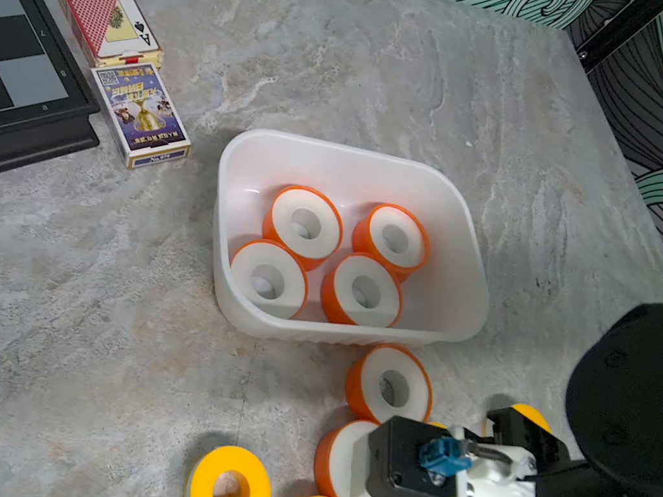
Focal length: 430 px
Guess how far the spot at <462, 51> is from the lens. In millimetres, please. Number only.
701
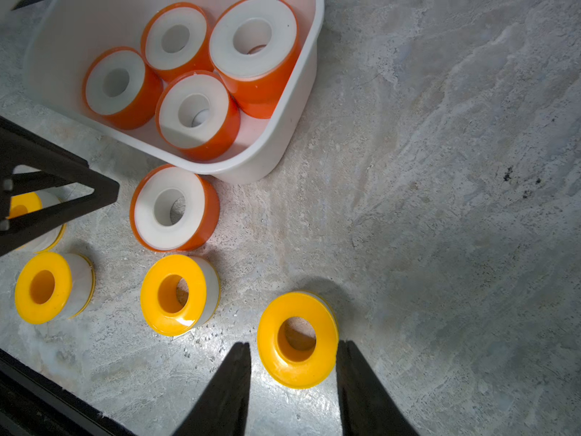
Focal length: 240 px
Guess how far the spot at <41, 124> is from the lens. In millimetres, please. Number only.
278
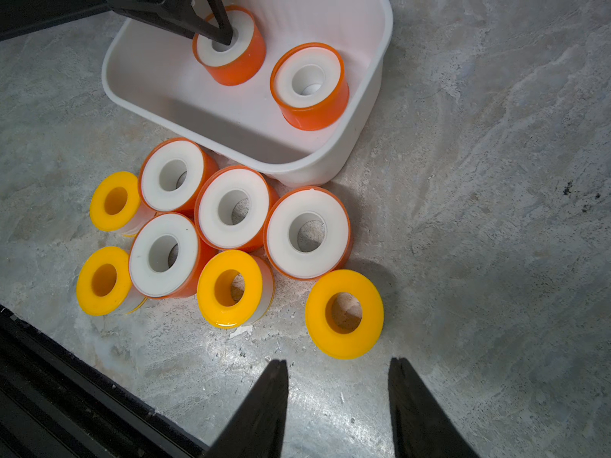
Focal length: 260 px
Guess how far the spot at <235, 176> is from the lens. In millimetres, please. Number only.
237
